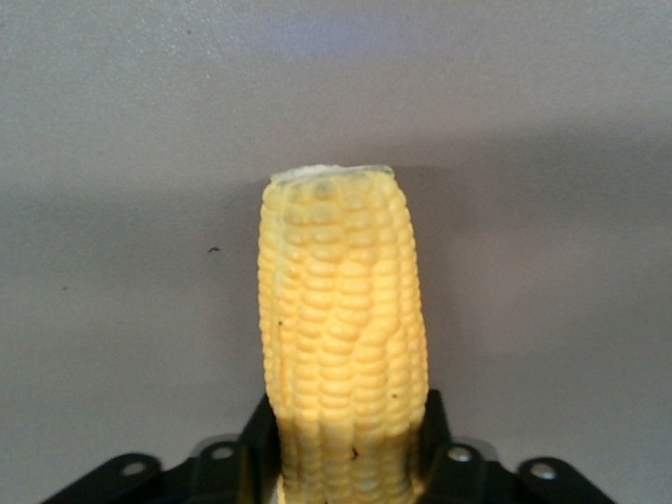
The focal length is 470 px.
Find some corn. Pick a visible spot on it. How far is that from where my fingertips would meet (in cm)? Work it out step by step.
Where the fingertips would meet: pixel (356, 416), depth: about 16.4 cm
Corn: pixel (342, 325), depth: about 11.8 cm
Ahead = object depth - fingertip depth = 11.8 - 16.4 = -4.6 cm
Right of the fingertips: about 0.0 cm
Down from the fingertips: about -4.0 cm
Total distance = sqrt(ahead^2 + right^2 + down^2) = sqrt((-4.6)^2 + 0.0^2 + (-4.0)^2) = 6.1 cm
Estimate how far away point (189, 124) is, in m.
0.145
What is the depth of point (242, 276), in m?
0.161
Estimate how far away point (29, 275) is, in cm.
16.0
